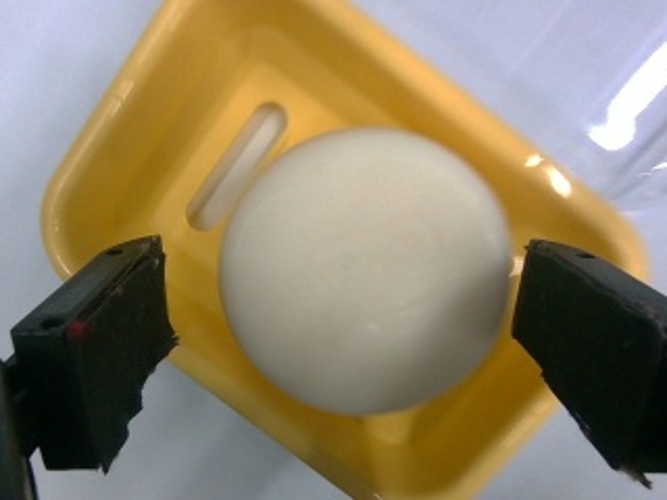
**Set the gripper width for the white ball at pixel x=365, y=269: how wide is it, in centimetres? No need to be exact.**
7 centimetres

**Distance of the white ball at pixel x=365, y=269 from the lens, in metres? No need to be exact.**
0.10 metres

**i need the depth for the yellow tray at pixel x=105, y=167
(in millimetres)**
123 millimetres

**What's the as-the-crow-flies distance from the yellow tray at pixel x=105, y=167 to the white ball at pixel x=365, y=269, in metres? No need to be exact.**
0.08 metres

